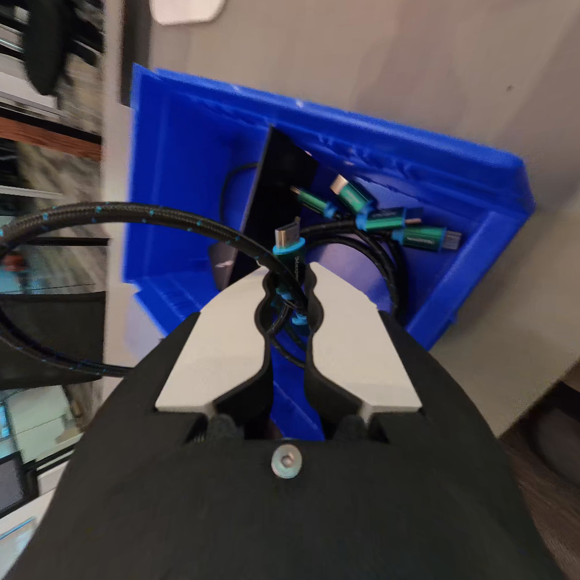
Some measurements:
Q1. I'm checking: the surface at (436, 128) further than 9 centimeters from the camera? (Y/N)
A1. Y

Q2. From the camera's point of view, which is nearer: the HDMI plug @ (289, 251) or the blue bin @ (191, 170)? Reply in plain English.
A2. Of the HDMI plug @ (289, 251) and the blue bin @ (191, 170), the lower depth value goes to the HDMI plug.

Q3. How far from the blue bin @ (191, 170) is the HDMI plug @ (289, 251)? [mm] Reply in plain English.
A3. In the real scene, the HDMI plug @ (289, 251) and the blue bin @ (191, 170) are separated by 220 millimeters, point to point.

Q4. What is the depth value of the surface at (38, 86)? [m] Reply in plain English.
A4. The estimated depth of the surface at (38, 86) from the camera is 1.262 meters.

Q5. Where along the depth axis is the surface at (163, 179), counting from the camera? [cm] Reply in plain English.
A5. The estimated depth of the surface at (163, 179) from the camera is 26.3 centimeters.

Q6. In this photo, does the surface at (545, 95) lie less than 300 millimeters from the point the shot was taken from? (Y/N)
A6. Y

